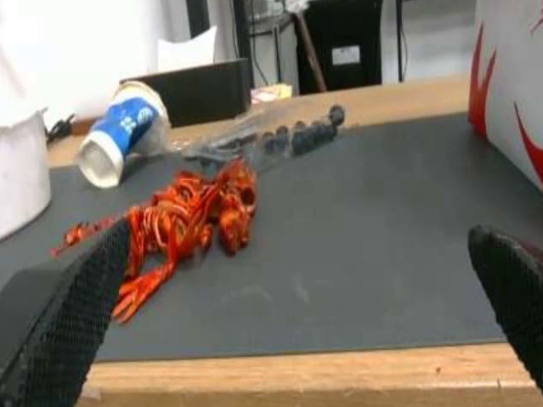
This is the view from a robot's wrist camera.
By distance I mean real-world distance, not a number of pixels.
Can you measure the spot at pixel (x=249, y=101) to the spot at pixel (x=432, y=55)? Tell me briefly. My estimate is 220.0 cm.
Which is farther away in this picture, the spot at pixel (x=249, y=101) or the spot at pixel (x=39, y=321)? Tell me briefly. The spot at pixel (x=249, y=101) lies farther out.
i need the depth for the spot at pixel (x=313, y=282)
Tell me briefly. It's about 28.8 cm away.
The spot at pixel (x=432, y=55) — depth? Tell me briefly. I'd say 264.3 cm.
how far away is the spot at pixel (x=432, y=157) from the camera in this shot
Tell me briefly. 44.7 cm.
